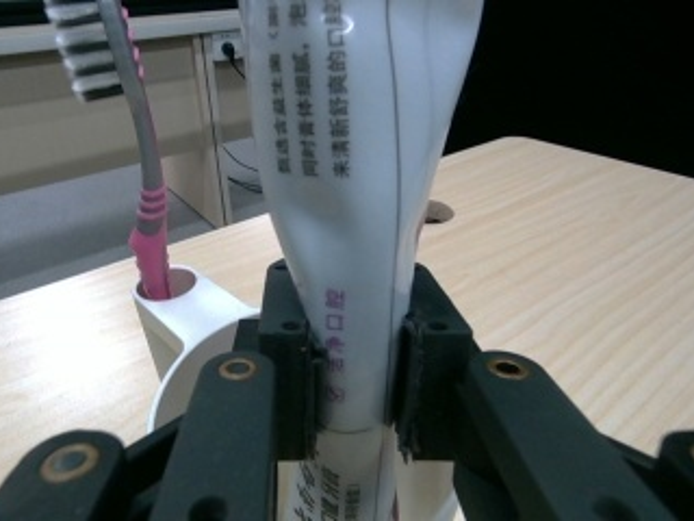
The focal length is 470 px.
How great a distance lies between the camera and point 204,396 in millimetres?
63

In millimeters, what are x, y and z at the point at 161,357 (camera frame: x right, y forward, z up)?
(-60, 147, -31)

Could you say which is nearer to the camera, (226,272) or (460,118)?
(226,272)

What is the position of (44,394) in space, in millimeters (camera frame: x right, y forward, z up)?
(-160, 235, -71)

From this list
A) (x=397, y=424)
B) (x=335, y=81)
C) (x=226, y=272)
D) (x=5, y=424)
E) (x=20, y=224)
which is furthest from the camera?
(x=20, y=224)

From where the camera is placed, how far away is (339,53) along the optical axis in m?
0.061

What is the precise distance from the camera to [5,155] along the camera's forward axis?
1.168m

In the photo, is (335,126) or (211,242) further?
(211,242)

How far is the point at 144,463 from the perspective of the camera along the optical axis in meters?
0.063

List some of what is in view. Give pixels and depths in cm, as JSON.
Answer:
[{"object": "tube", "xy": [365, 205], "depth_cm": 7.1}]

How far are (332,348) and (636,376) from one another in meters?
0.235

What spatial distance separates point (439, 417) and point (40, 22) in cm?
95.3

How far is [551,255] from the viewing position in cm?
35.8

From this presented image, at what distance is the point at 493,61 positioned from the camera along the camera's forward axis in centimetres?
121.5

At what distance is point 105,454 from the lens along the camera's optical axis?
0.178 ft

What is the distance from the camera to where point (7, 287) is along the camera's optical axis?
1.379 metres

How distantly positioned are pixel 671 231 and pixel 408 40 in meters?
0.408

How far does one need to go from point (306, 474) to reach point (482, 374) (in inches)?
1.63
